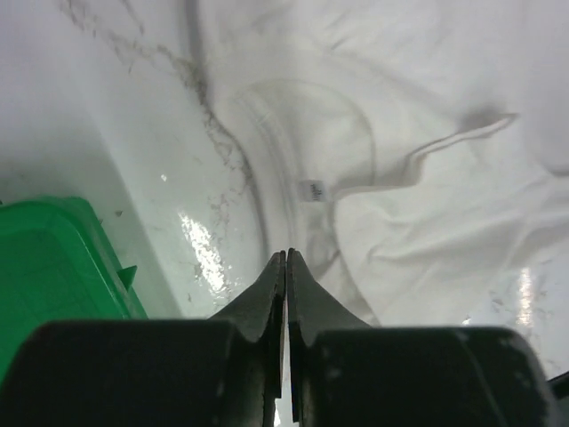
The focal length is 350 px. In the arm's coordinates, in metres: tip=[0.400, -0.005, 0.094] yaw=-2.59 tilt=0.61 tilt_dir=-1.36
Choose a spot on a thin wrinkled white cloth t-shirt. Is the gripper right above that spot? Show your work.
Thin wrinkled white cloth t-shirt: at (420, 110)
Going straight down, the gripper lands at: (257, 205)
Error right in the image ≈ 0.112 m
Error up in the image ≈ 0.059 m
Image right, in the arm's axes = (cos(yaw), sin(yaw)) = (cos(-2.59), sin(-2.59)) = (-0.852, -0.524)
Image up, in the arm's axes = (-sin(yaw), cos(yaw)) = (0.524, -0.852)
Move = error right × image right + error up × image up = 0.112 × (-0.852, -0.524) + 0.059 × (0.524, -0.852) = (-0.065, -0.109) m
New position = tip + move = (0.400, -0.005) + (-0.065, -0.109) = (0.335, -0.114) m
Length of the move = √((-0.065)² + (-0.109)²) = 0.127 m
Lined up (within 0.02 m)? 0.127 ≥ 0.02, so no
